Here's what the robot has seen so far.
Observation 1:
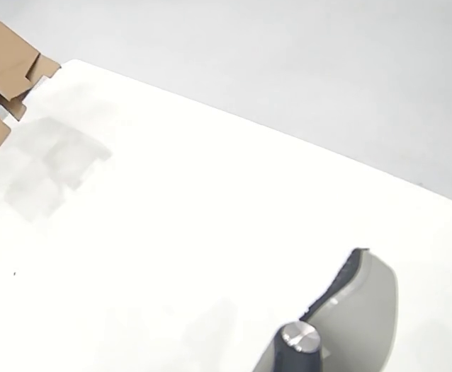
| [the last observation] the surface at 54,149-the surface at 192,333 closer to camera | the surface at 192,333 |
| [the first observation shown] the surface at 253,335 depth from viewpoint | 26.9 centimeters |
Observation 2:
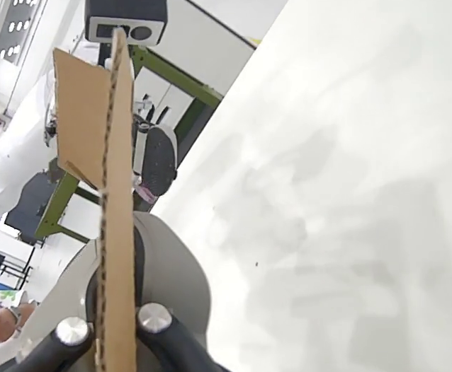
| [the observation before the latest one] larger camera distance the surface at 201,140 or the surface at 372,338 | the surface at 201,140 |
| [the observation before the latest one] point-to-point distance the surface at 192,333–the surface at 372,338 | 22.3 centimeters |
